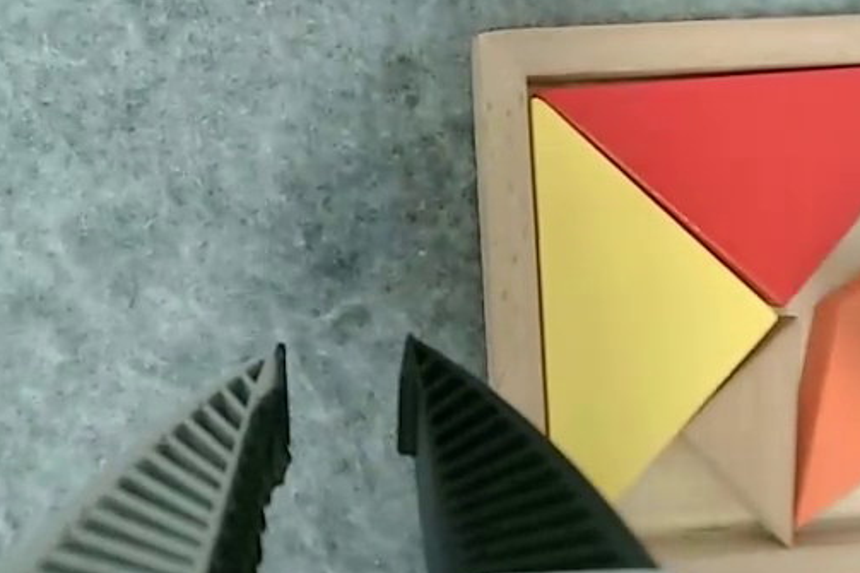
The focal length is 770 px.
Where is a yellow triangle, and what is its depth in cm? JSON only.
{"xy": [650, 322], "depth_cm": 16.1}
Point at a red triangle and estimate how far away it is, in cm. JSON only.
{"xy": [768, 163], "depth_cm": 16.2}
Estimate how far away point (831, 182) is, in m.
0.162
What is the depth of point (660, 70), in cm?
16.3
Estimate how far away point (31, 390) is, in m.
0.165
